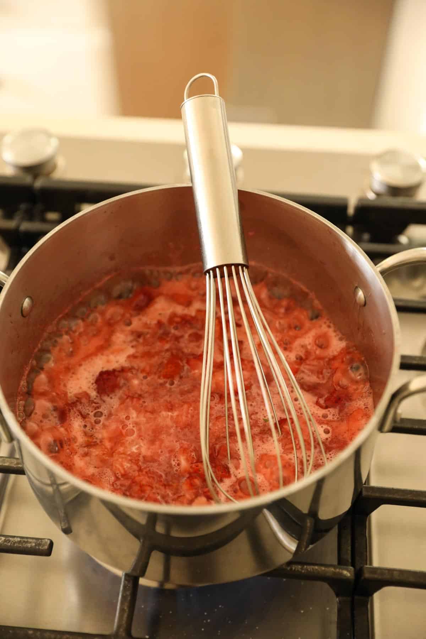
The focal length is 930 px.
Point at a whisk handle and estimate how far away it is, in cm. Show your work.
Location: (213, 179)
Endpoints: (200, 73), (225, 263)
Size in pixels = √((225 - 200)² + (263 - 73)²) = 192 px
Real size ≈ 10.7 cm
Depth = focal length × real size / size in pixels = 930 × 10.7 / 192 = 51.8 cm
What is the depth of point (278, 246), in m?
0.620
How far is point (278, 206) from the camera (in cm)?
57.2
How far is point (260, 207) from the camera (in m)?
0.583
